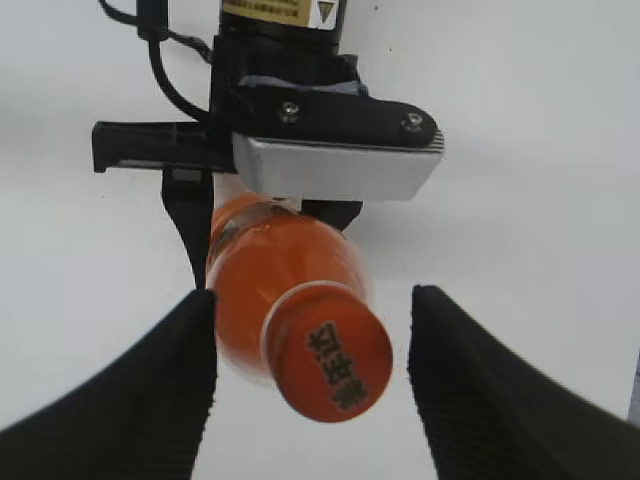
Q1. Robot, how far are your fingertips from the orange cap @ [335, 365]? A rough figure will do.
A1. Looks like 0.01 m.

